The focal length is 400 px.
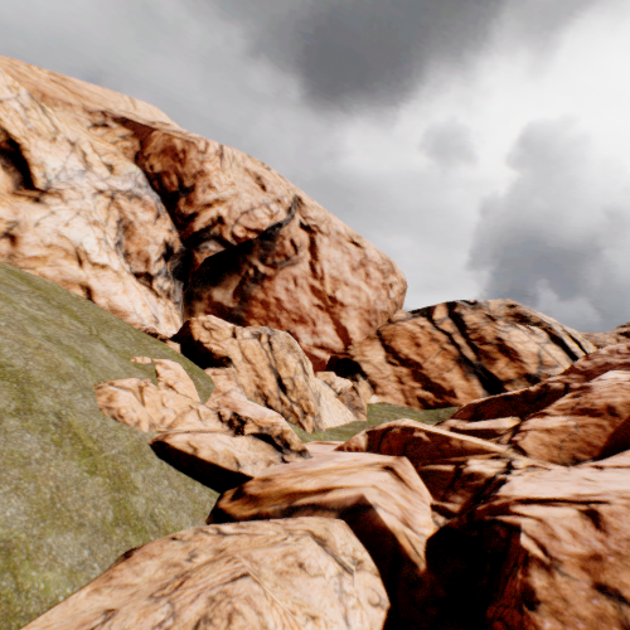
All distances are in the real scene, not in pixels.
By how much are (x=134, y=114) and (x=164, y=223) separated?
39.4 feet

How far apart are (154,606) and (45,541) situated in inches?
135

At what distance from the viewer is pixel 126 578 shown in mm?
6590

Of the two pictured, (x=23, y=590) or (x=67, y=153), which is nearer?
(x=23, y=590)

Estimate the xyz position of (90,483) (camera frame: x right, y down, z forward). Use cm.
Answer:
(-515, 385, 872)

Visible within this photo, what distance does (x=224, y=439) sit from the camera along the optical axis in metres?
12.5

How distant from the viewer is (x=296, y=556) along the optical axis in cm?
671

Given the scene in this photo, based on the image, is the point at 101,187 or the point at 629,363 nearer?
the point at 101,187

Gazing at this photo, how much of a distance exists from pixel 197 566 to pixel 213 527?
1.80 meters

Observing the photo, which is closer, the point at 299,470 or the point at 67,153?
the point at 299,470

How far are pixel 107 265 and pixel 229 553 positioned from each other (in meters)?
21.1

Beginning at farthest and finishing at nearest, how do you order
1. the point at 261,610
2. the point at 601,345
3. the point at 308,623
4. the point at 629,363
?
the point at 601,345
the point at 629,363
the point at 308,623
the point at 261,610

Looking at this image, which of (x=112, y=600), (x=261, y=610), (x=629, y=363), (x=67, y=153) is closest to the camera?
(x=261, y=610)

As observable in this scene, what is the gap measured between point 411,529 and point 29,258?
2143cm

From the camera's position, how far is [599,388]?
14955 mm

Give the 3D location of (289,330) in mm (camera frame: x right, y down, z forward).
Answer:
(-2328, 1436, 34490)

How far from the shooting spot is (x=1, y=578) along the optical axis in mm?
5990

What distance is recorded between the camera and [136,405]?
11865 mm

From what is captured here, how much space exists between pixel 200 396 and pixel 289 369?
6.52m

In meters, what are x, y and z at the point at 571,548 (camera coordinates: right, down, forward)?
(4.18, 3.85, 6.67)

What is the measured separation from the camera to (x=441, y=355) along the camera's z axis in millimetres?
34798

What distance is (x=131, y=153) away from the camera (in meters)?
30.0

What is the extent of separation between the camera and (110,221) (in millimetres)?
25629
